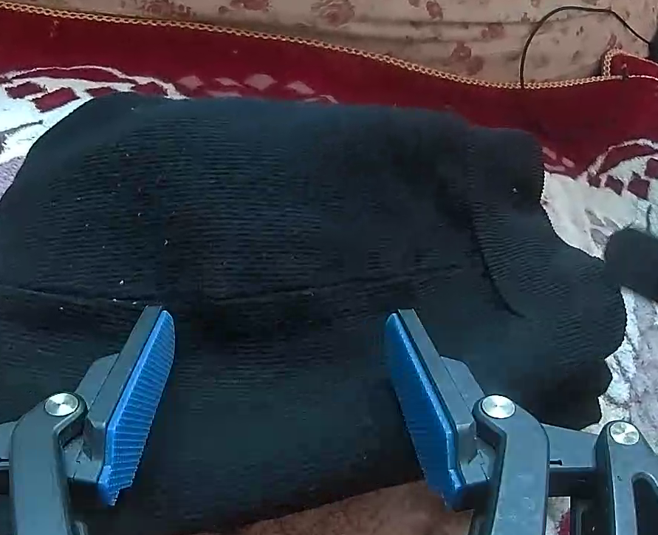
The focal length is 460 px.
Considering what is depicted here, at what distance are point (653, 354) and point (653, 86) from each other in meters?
0.37

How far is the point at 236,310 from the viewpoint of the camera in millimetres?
125

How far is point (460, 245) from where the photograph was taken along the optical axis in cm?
16.1

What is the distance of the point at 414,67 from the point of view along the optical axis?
1.396ft

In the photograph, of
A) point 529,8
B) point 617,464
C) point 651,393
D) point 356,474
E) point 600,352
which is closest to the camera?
point 617,464

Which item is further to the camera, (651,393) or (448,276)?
(651,393)

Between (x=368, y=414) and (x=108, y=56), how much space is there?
319 millimetres

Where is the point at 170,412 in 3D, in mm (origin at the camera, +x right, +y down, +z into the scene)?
(-40, 38, 108)

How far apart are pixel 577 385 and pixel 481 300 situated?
5.3 cm

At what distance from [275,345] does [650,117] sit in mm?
535

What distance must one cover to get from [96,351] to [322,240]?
0.243ft

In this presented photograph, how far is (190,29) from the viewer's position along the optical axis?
0.34 m

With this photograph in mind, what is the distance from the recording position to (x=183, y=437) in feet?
0.34

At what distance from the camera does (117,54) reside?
0.965 ft

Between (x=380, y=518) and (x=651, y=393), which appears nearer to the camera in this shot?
(x=380, y=518)

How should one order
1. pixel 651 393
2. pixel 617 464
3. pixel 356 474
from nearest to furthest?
1. pixel 617 464
2. pixel 356 474
3. pixel 651 393

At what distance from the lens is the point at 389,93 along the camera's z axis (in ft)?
1.26

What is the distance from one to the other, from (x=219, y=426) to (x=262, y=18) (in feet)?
1.18

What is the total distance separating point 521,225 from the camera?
0.18 metres

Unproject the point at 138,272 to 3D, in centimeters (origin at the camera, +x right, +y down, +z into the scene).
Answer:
(-5.3, 0.2, 11.9)

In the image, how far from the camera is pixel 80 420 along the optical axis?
0.239 ft

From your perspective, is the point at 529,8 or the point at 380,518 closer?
the point at 380,518

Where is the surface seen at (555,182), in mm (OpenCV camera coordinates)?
(210, -72, 376)
